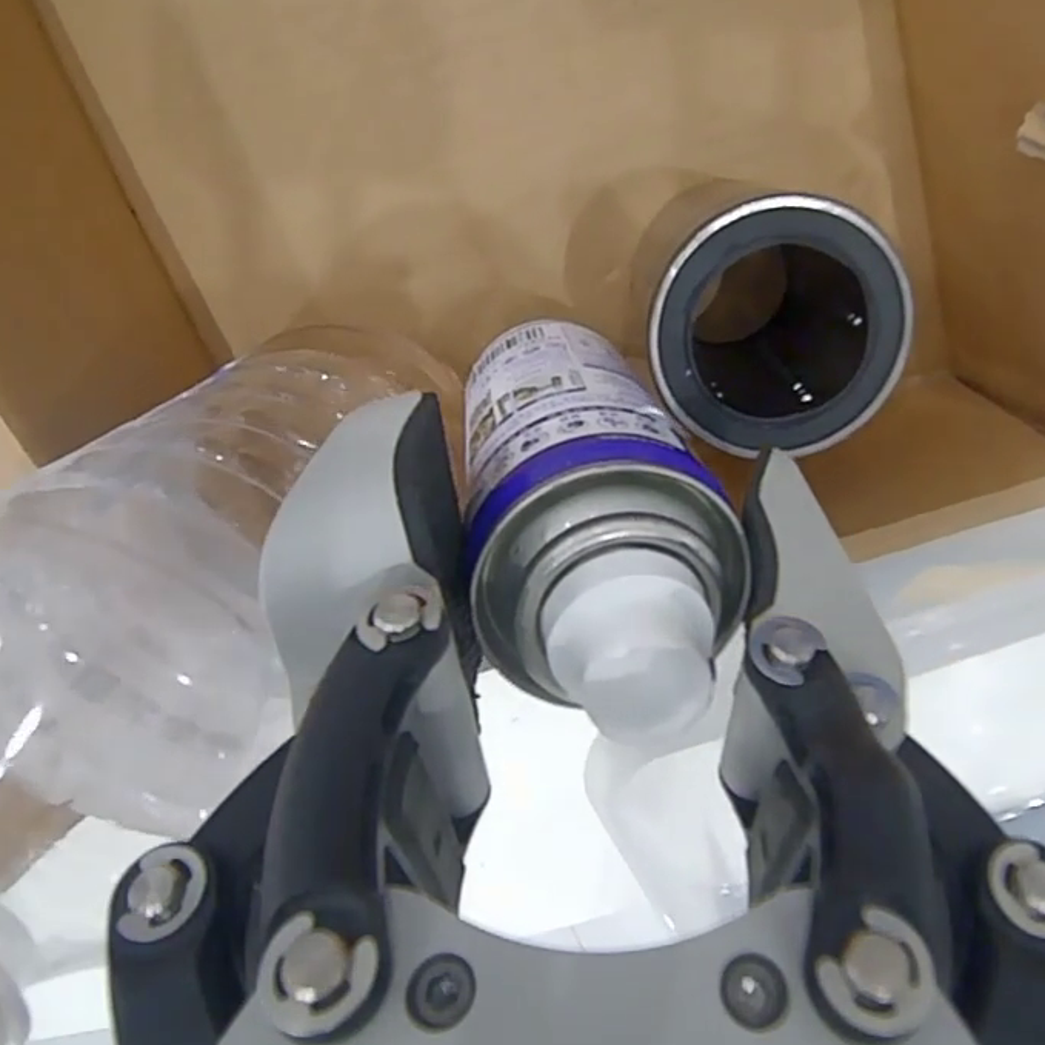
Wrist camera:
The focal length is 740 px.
Prompt: I'm about to grab the white cap located at (631, 625). How wide is it?
Response: To fit around the white cap located at (631, 625), the fingers should spread 23 millimeters.

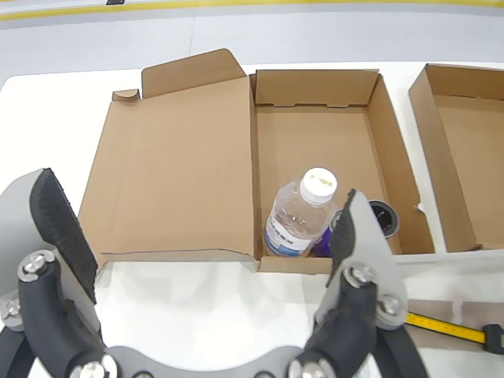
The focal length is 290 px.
Prompt: I'm about to grab the bottle located at (303, 208). How wide is it?
Response: To fit around the bottle located at (303, 208), the fingers should spread 60 millimeters.

